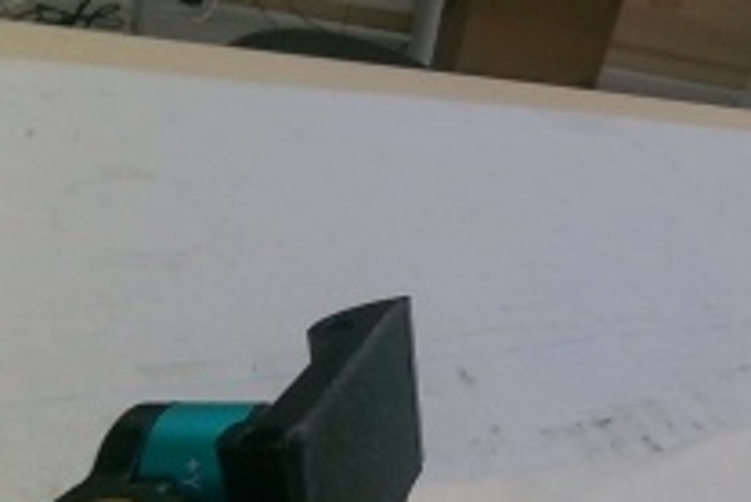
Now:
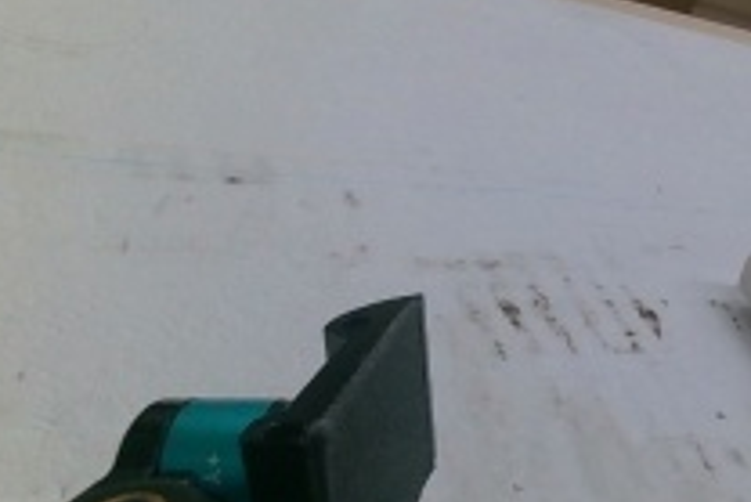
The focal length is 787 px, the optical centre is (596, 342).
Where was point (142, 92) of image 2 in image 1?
[249, 295]
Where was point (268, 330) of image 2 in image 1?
out of view
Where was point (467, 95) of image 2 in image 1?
[519, 238]
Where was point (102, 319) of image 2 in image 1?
out of view
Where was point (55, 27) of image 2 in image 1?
[149, 237]
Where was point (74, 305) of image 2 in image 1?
out of view
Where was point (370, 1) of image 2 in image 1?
[401, 149]
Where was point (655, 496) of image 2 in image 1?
out of view
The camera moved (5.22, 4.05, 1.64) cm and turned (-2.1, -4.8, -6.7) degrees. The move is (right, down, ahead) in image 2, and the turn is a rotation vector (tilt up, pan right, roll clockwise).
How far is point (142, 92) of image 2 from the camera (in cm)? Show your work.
In image 1: (249, 295)
Lens distortion: small
Corrected for the turn = (249, 295) rotated by (2.1, 4.8, 6.7) degrees = (333, 233)
Parallax in x = 333 − 142 = 191 px
Pixels from centre = 333 − 596 = -263 px
Depth = (focal length × move right − pixels from centre × move ahead) / parallax = (787 × 5.22 − (-263) × 1.64) / 191 = (4108.14 − (-431.32)) / 191 = 4539.46 / 191 = 23.8 cm
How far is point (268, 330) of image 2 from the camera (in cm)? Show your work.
In image 1: out of view, so can't triangulate
Estimated depth ≈ 18.4 cm
